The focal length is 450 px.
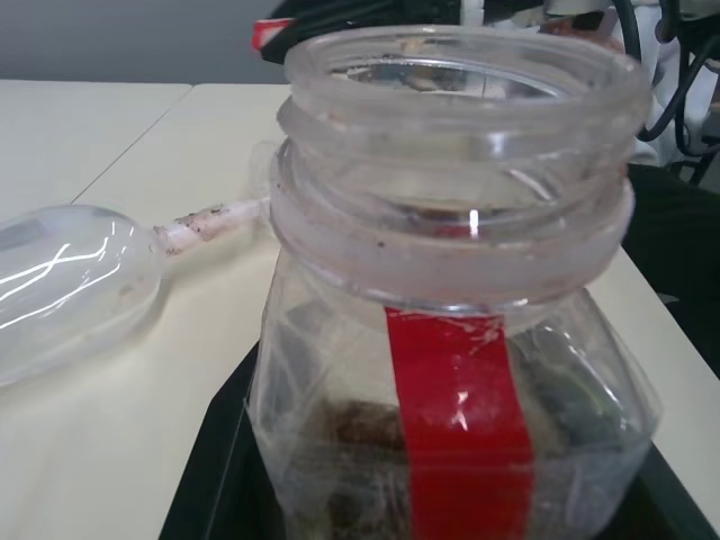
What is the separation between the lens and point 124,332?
0.210 metres

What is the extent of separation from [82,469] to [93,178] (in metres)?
0.256

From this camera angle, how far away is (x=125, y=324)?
0.209 meters

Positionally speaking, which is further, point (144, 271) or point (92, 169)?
point (92, 169)

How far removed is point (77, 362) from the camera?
203mm

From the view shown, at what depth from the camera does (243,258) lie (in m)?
0.263

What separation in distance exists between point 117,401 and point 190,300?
2.49 inches

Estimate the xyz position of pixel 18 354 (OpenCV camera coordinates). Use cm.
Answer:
(-14.3, 3.4, 18.5)

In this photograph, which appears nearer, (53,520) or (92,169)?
(53,520)

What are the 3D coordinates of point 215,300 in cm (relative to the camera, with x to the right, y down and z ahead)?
(-7.7, 1.4, 23.9)

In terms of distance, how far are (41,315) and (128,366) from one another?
43mm

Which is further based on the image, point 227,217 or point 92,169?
point 92,169

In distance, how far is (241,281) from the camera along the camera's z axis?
24.9 centimetres

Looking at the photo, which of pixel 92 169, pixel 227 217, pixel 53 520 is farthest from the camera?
pixel 92 169

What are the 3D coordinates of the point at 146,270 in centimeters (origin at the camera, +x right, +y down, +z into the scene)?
(-9.9, -0.2, 20.7)

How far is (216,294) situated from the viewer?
9.54 inches

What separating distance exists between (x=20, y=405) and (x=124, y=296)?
61 millimetres

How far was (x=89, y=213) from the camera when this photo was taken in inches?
7.76

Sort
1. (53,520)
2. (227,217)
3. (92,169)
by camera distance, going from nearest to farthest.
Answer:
(53,520) < (227,217) < (92,169)

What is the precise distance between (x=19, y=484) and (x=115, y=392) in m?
0.045

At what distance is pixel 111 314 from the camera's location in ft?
0.664

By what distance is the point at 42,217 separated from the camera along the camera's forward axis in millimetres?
188

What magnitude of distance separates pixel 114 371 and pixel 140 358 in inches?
0.47
